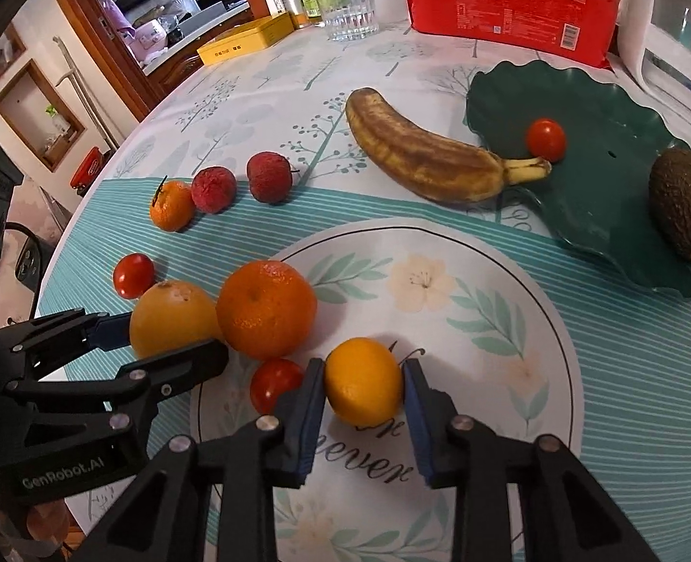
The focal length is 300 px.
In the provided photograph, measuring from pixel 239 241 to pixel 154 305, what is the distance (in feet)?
0.26

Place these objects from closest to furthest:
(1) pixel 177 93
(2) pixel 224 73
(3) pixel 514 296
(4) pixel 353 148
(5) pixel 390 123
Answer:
(3) pixel 514 296 < (5) pixel 390 123 < (4) pixel 353 148 < (2) pixel 224 73 < (1) pixel 177 93

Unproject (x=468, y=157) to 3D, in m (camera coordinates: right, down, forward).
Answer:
(0.058, -0.060, 0.124)

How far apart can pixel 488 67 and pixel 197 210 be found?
31.3 cm

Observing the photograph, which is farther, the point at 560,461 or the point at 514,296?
the point at 514,296

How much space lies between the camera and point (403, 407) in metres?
0.12

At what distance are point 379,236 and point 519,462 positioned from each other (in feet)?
0.42

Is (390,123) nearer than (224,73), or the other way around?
(390,123)

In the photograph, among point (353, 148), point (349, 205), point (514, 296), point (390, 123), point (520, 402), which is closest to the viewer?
point (520, 402)

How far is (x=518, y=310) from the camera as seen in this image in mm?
124

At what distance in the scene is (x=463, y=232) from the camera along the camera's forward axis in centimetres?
14.9

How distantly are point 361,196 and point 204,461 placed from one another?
15.8 cm

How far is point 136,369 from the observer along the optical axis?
90 mm

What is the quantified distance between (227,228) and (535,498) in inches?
8.50

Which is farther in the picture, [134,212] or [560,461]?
[134,212]

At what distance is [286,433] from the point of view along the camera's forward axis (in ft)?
0.25

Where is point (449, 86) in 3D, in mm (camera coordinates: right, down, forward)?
(91, -177, 214)

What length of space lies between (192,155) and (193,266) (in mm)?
150

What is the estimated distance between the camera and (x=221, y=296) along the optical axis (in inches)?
5.00

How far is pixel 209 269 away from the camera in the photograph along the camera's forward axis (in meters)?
0.18

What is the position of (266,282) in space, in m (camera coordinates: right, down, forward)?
(-0.033, 0.001, 0.121)

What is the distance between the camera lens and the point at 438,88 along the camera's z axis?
0.703ft

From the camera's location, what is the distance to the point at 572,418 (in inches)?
3.75
